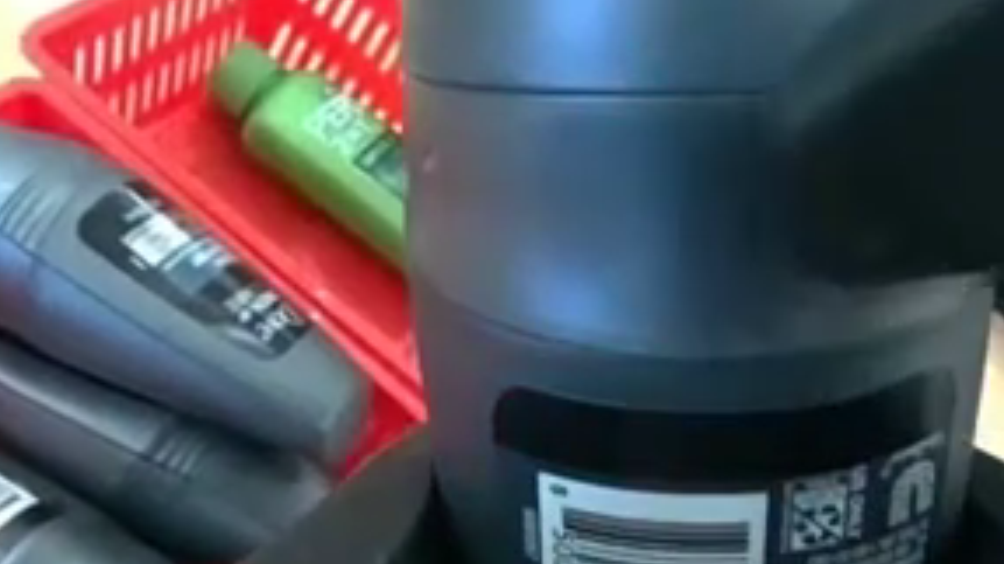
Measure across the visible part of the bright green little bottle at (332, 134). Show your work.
Real size: about 3.5 cm
Endpoints: (294, 183), (360, 101)
Size in pixels = sqrt((360 - 294)^2 + (183 - 101)^2) = 105 px
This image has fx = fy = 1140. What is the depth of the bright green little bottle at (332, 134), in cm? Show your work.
Distance = focal length * real size / size in pixels = 1140 * 3.5 / 105 = 38.0 cm
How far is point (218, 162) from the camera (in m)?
0.37
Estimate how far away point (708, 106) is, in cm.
6.6
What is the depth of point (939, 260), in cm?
6.6
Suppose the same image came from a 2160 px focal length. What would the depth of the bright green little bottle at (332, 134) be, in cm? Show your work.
Distance = focal length * real size / size in pixels = 2160 * 3.5 / 105 = 72.0 cm
